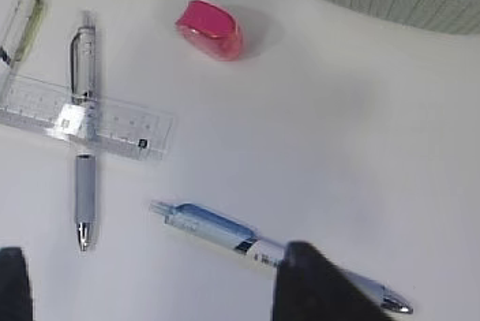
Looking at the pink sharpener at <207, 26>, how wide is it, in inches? 1.6 inches
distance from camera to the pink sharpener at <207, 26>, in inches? 14.9 inches
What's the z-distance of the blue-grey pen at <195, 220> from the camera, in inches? 14.9 inches
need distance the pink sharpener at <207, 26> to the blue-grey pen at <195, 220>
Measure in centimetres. 11.0 centimetres
